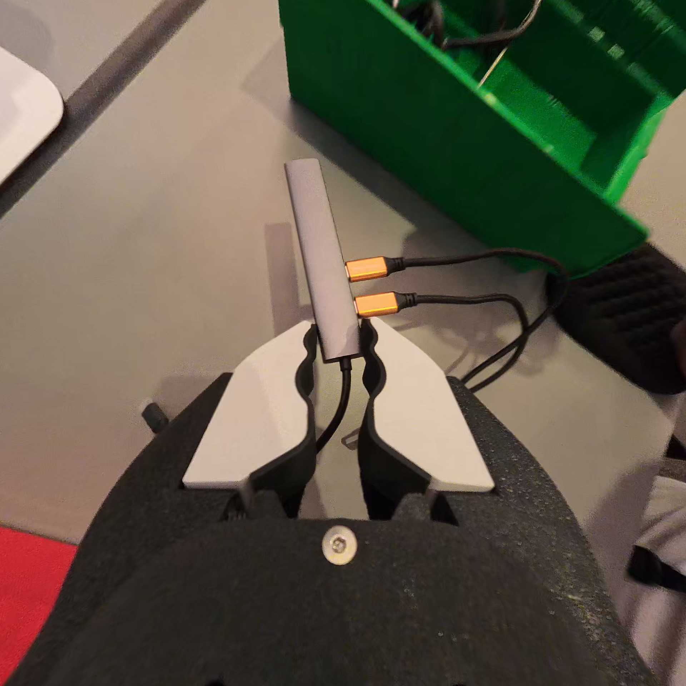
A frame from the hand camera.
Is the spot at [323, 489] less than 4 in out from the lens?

no

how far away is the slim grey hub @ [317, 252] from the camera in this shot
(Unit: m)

0.145 m

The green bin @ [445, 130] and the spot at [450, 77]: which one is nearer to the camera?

the spot at [450, 77]

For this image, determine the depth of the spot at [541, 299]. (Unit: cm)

27.5 cm

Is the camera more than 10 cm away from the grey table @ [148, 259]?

yes

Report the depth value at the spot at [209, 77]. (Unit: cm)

23.8 cm

